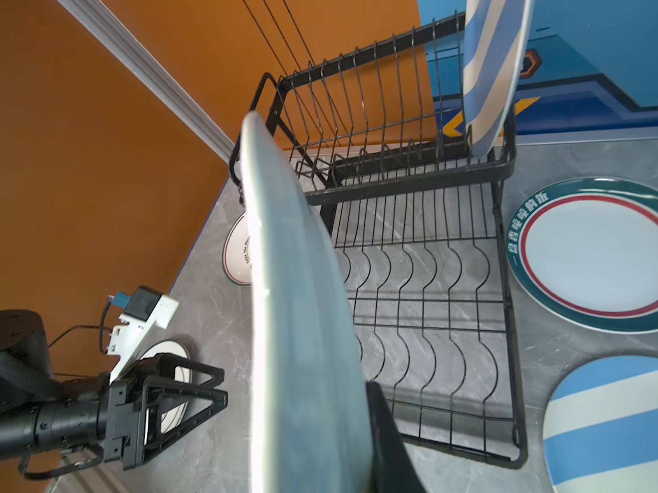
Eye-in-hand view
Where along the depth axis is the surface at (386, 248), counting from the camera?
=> Around 48.5 centimeters.
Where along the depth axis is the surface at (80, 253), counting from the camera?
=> Around 60.1 centimeters.
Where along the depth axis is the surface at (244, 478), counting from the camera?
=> Around 43.6 centimeters.
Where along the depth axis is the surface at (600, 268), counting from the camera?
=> Around 33.2 centimeters.
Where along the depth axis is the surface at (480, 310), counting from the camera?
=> Around 37.7 centimeters.
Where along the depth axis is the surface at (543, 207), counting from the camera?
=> Around 38.3 centimeters.
